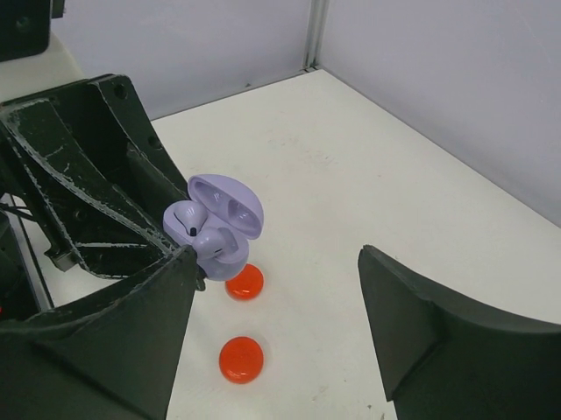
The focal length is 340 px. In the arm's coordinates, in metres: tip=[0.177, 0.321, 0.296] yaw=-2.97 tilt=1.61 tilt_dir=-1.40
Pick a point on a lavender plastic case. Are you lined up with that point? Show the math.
Lavender plastic case: at (234, 207)
Going straight down, the gripper lands at: (257, 403)
Offset right in the picture ≈ -0.022 m
Offset up in the picture ≈ 0.028 m
Picture right, in the arm's axes = (cos(yaw), sin(yaw)) = (cos(-2.97), sin(-2.97)) = (-0.985, -0.171)
Picture up, in the arm's axes = (-sin(yaw), cos(yaw)) = (0.171, -0.985)
Move = offset right × picture right + offset up × picture up = -0.022 × (-0.985, -0.171) + 0.028 × (0.171, -0.985) = (0.026, -0.024) m
Goal = tip + move = (0.177, 0.321) + (0.026, -0.024) = (0.203, 0.297) m
Distance to move = √(0.026² + (-0.024)²) = 0.035 m
Lined up (within 0.02 m)? 0.035 ≥ 0.02, so no
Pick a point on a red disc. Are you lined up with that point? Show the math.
Red disc: at (240, 360)
Going straight down, the gripper lands at: (257, 403)
Offset right in the picture ≈ -0.020 m
Offset up in the picture ≈ 0.038 m
Picture right, in the arm's axes = (cos(yaw), sin(yaw)) = (cos(-2.97), sin(-2.97)) = (-0.985, -0.171)
Picture up, in the arm's axes = (-sin(yaw), cos(yaw)) = (0.171, -0.985)
Move = offset right × picture right + offset up × picture up = -0.020 × (-0.985, -0.171) + 0.038 × (0.171, -0.985) = (0.026, -0.034) m
Goal = tip + move = (0.177, 0.321) + (0.026, -0.034) = (0.203, 0.287) m
Distance to move = √(0.026² + (-0.034)²) = 0.043 m
Lined up (within 0.02 m)? 0.043 ≥ 0.02, so no
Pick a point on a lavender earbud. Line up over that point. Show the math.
Lavender earbud: at (191, 213)
Going straight down, the gripper lands at: (257, 403)
Offset right in the picture ≈ -0.042 m
Offset up in the picture ≈ 0.026 m
Picture right, in the arm's axes = (cos(yaw), sin(yaw)) = (cos(-2.97), sin(-2.97)) = (-0.985, -0.171)
Picture up, in the arm's axes = (-sin(yaw), cos(yaw)) = (0.171, -0.985)
Move = offset right × picture right + offset up × picture up = -0.042 × (-0.985, -0.171) + 0.026 × (0.171, -0.985) = (0.046, -0.018) m
Goal = tip + move = (0.177, 0.321) + (0.046, -0.018) = (0.223, 0.303) m
Distance to move = √(0.046² + (-0.018)²) = 0.049 m
Lined up before the move (within 0.02 m)? 0.049 ≥ 0.02, so no
